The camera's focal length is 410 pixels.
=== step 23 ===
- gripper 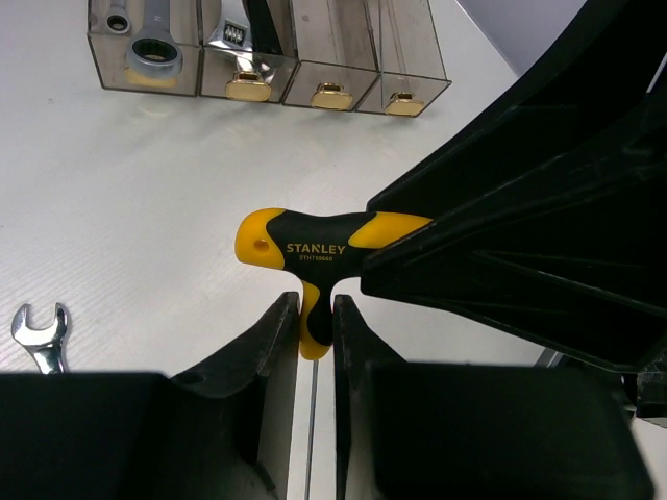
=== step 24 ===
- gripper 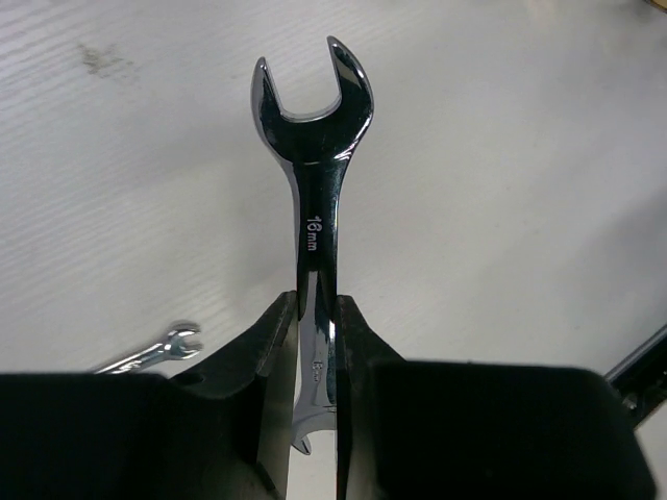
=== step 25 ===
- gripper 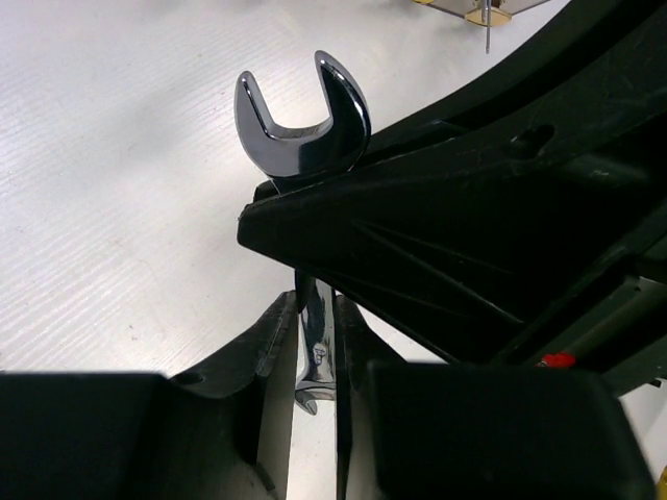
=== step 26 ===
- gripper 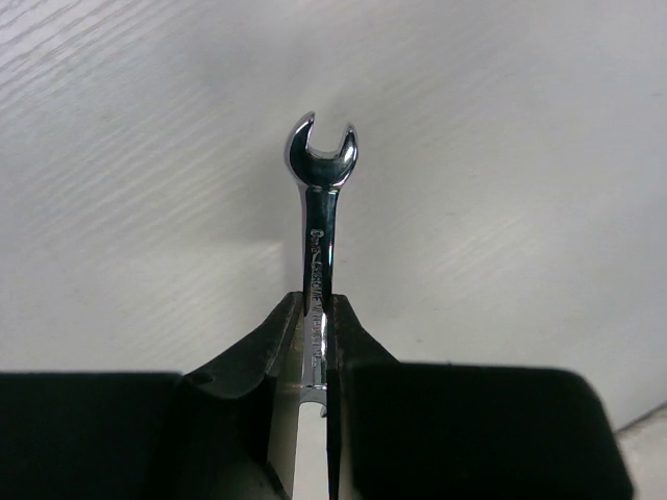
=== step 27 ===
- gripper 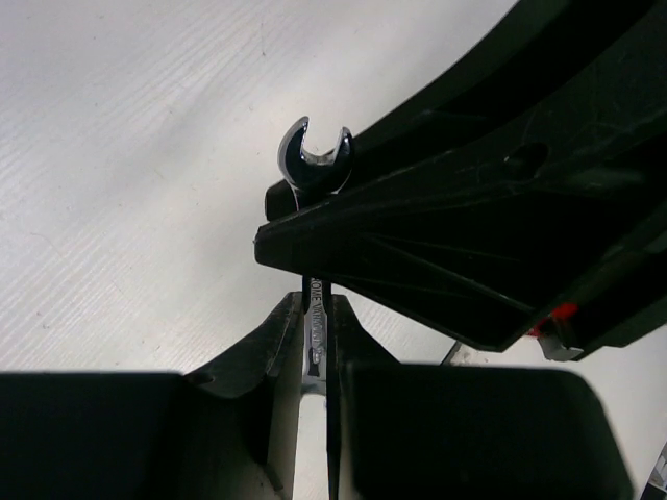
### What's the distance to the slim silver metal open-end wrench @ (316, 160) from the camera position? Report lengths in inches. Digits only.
4

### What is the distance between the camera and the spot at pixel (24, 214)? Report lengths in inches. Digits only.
8

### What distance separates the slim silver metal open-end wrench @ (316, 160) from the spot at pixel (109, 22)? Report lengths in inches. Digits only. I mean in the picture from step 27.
7

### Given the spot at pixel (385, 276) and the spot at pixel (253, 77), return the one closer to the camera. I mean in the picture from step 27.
spot at pixel (385, 276)

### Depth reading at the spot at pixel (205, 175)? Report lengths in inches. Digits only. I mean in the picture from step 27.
10

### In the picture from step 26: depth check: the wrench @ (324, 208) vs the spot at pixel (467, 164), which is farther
spot at pixel (467, 164)

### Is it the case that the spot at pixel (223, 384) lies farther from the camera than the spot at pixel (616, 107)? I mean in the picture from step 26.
no

